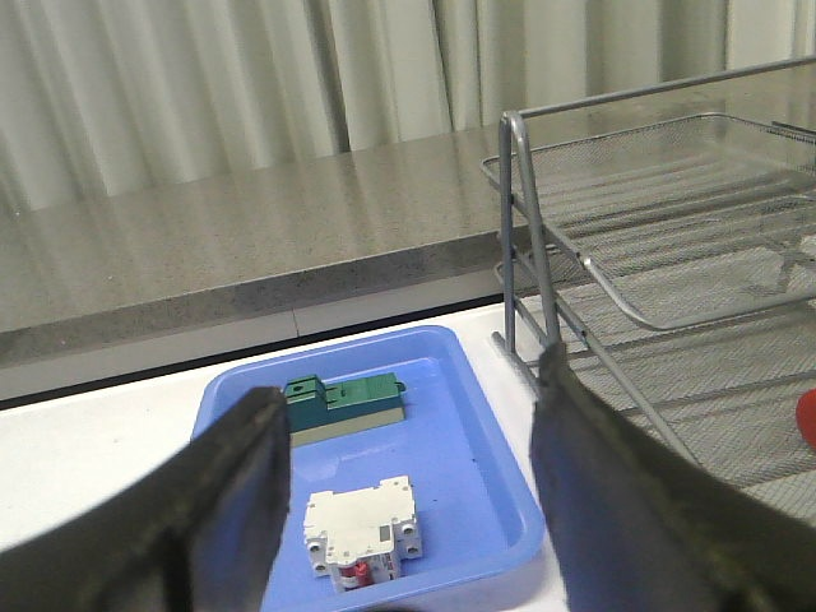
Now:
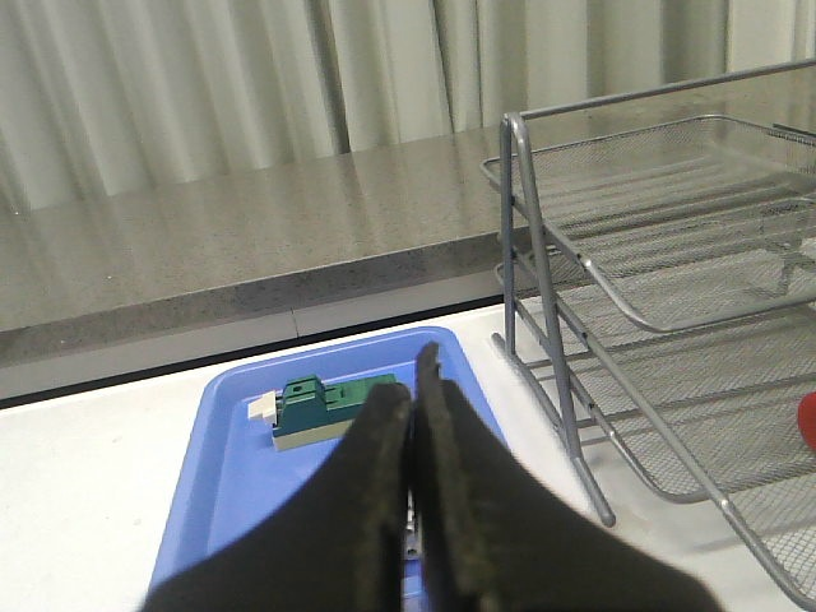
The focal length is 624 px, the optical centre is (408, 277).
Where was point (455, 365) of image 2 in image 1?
[455, 364]
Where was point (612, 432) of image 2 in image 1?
hidden
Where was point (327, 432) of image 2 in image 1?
[326, 432]
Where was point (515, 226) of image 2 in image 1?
[515, 225]
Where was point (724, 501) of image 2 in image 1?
hidden
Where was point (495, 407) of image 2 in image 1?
[495, 406]
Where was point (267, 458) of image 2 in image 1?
hidden
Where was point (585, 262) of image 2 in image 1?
[585, 260]
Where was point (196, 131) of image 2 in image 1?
[196, 132]
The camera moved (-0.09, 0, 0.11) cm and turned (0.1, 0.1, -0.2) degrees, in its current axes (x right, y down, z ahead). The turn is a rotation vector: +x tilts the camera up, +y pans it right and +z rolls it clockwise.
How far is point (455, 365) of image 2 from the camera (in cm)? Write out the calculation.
Same point in image 1: (455, 364)
Lens distortion: small
Without the rotation = (455, 364) rotated by (-0.1, -0.1, 0.2) degrees = (454, 365)
Shift in x = 454 − 455 = -1 px, too small to triangulate
Estimated depth ≈ 60.5 cm
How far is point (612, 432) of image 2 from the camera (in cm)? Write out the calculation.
Same point in image 1: hidden, so can't triangulate
Estimated depth ≈ 42.0 cm
